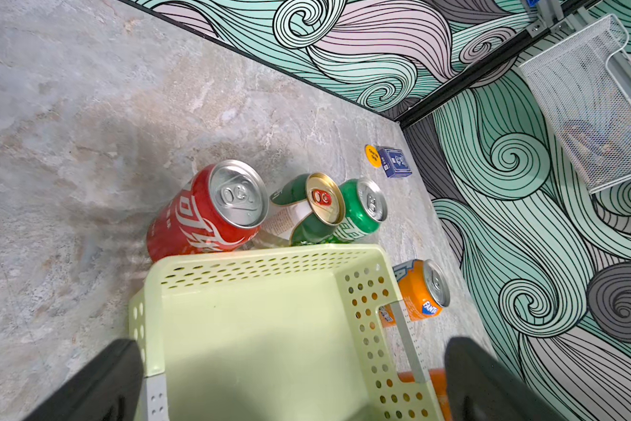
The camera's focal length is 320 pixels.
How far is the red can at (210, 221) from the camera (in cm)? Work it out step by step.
Real size ≈ 5.9 cm
Opposite edges: (179, 192), (237, 247)
Size in the image = √((237 − 179)² + (247 − 192)²) = 80 px
Distance = focal length × real size ÷ size in the image = 320 × 5.9 ÷ 80 = 23.6 cm
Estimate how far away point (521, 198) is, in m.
0.723
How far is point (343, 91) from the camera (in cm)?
76.0
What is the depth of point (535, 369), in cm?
68.6
